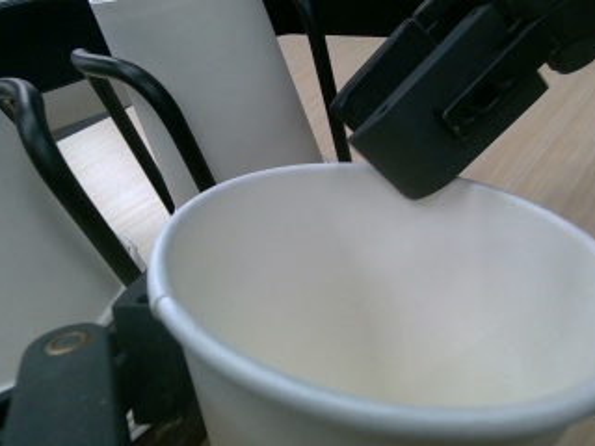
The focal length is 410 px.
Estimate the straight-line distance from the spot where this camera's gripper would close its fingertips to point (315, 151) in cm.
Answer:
7.8

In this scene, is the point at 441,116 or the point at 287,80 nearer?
the point at 441,116

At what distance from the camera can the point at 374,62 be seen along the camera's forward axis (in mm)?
134

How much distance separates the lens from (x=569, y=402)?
0.04m

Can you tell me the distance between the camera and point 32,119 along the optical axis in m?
0.11

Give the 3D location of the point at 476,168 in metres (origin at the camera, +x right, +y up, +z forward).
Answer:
(0.118, 0.036, 0.256)

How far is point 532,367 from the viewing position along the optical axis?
2.95 inches

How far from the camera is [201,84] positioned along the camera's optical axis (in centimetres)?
13.6

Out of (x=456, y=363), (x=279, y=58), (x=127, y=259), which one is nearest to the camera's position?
(x=456, y=363)

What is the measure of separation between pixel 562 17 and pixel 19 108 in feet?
0.43

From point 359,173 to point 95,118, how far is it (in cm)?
132.8

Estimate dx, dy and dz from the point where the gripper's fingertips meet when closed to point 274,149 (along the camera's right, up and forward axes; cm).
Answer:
(-2.8, 3.6, 4.5)

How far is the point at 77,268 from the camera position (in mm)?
132

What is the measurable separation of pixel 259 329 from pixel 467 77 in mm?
69

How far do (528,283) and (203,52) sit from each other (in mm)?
115

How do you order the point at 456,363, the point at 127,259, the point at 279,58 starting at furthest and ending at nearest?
the point at 279,58, the point at 127,259, the point at 456,363

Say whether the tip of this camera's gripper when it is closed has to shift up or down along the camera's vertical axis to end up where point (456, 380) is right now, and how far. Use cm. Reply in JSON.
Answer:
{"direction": "down", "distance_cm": 2.9}

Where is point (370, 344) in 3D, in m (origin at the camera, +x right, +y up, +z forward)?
(0.019, -0.032, 0.104)

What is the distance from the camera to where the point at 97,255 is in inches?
5.50

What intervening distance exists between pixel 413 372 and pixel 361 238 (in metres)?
0.04

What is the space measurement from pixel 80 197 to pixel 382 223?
0.08m

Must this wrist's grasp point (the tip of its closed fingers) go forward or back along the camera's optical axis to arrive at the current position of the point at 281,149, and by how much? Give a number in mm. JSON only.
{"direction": "forward", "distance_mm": 47}

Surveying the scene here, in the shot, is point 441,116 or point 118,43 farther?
point 118,43

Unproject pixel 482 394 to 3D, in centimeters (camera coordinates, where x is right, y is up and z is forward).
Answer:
(4.0, -3.7, 8.3)

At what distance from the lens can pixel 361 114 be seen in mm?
138

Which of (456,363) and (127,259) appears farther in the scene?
(127,259)

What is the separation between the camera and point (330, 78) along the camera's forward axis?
168 millimetres
